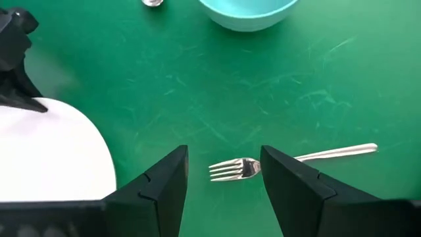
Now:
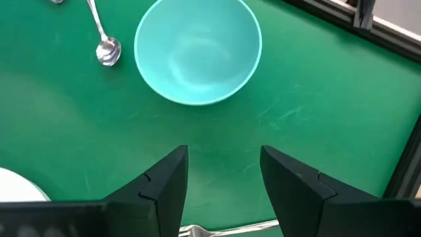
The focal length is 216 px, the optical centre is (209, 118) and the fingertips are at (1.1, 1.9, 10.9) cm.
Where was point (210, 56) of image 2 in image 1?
out of view
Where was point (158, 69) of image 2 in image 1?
out of view
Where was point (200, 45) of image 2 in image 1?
out of view
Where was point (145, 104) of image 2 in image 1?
[191, 43]
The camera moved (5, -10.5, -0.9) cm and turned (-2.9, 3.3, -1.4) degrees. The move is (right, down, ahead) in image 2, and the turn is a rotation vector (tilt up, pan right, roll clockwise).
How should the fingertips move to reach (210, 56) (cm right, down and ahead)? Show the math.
In image 1: out of view, so can't triangulate
Depth by eye ≈ 29.9 cm
Right of the camera = (x - centre x) × depth / focal length = (210 - 209) × 29.9 / 216 = 0.1 cm
Down from the camera = (y - centre y) × depth / focal length = (56 - 118) × 29.9 / 216 = -8.6 cm
From the fingertips = (right, down, depth) - fingertips = (0.1, -8.6, 29.9) - (1.1, 1.9, 10.9) = (-1.0, -10.5, 19.0) cm
If I closed now, would that point be between the fingertips? no
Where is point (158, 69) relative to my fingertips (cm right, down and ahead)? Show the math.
In image 1: out of view, so can't triangulate
Depth by eye ≈ 26.8 cm
Right of the camera = (x - centre x) × depth / focal length = (158 - 209) × 26.8 / 216 = -6.3 cm
Down from the camera = (y - centre y) × depth / focal length = (69 - 118) × 26.8 / 216 = -6.1 cm
From the fingertips = (right, down, depth) - fingertips = (-6.3, -6.1, 26.8) - (1.1, 1.9, 10.9) = (-7.4, -8.0, 15.9) cm
If I closed now, would that point be between the fingertips? no
